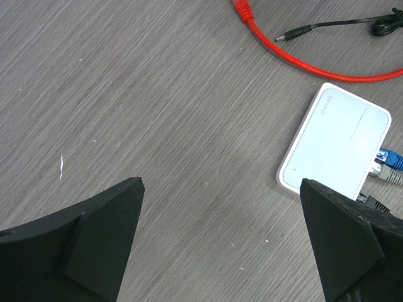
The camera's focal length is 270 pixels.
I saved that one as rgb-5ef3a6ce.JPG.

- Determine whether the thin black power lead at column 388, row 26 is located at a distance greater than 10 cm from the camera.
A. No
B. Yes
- B
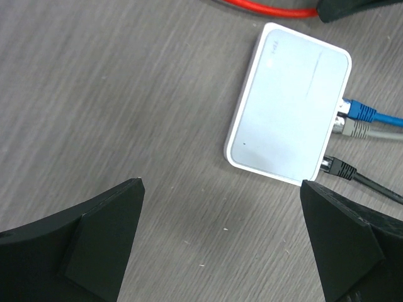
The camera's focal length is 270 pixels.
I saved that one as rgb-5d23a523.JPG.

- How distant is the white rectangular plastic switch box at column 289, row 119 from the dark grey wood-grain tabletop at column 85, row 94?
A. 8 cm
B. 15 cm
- B
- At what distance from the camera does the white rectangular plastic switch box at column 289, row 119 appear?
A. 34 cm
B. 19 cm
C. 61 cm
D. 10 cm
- B
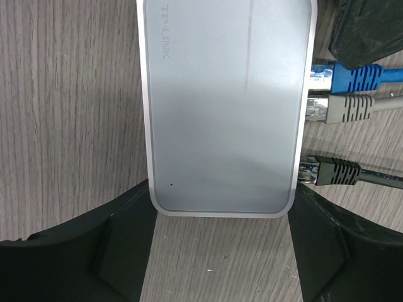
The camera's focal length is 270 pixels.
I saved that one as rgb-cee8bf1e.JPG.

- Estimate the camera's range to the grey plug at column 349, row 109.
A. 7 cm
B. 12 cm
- B
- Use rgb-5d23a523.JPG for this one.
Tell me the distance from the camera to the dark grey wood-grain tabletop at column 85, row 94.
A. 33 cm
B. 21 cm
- B
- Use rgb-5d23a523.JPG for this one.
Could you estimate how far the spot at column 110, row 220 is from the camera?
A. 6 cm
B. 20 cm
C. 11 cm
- C
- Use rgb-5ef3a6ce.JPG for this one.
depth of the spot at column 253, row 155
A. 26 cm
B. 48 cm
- A
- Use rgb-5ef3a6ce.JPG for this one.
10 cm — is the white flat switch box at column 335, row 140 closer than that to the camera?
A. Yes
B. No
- B
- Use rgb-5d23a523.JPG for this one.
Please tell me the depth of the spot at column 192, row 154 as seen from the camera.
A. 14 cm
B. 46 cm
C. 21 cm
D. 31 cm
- C
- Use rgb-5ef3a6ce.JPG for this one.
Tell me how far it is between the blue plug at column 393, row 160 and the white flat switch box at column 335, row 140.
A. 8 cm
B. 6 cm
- B
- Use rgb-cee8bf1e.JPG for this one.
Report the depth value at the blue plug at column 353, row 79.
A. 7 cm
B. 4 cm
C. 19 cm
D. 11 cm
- D
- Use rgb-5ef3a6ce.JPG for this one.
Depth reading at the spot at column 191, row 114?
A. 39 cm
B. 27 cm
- B
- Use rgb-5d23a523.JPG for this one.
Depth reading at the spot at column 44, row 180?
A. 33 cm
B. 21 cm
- B
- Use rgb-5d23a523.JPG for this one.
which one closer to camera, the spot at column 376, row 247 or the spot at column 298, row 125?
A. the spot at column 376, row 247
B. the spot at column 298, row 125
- A
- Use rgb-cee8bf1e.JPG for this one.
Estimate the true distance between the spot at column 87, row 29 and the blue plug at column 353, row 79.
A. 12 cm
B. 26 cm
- A
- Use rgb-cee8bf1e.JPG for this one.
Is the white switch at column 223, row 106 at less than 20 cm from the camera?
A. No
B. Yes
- B
